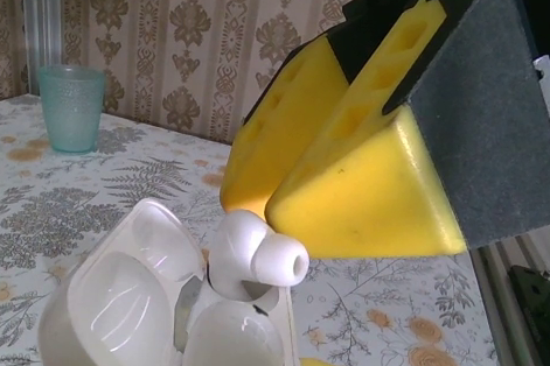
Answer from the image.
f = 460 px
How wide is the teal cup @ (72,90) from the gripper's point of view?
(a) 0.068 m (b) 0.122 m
a
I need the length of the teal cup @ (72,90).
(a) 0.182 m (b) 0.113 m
b
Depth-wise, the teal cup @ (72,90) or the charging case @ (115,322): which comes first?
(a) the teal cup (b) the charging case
b
